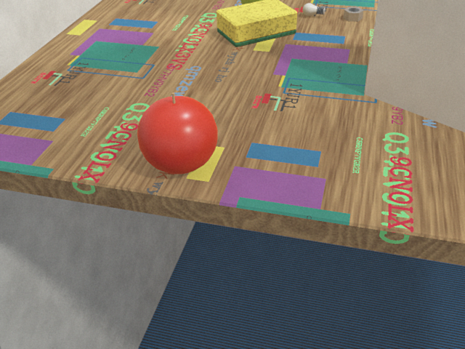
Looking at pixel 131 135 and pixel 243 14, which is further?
pixel 243 14

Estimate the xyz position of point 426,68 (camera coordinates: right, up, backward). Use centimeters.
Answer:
(20.6, 11.2, -53.5)

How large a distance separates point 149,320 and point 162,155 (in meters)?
1.00

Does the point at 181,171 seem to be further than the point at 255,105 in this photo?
No

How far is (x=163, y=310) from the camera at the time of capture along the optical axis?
4.575ft

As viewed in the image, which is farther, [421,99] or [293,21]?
[293,21]

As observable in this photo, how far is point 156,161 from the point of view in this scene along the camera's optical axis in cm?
46.4

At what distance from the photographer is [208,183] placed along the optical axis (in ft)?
1.59

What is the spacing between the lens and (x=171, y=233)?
143.7 cm

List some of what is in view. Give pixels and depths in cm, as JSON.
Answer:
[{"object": "sponge", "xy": [256, 22], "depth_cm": 70.9}]

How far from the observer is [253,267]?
4.948 ft

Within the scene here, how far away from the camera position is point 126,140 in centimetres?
54.4

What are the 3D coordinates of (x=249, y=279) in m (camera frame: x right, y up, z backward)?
(0.050, -0.306, -1.472)

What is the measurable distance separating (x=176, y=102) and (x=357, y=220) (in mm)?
194

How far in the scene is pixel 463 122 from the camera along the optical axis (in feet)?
1.75

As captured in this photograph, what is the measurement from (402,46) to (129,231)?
0.78 metres

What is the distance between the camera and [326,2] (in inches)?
33.39

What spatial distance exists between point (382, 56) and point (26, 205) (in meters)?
0.54
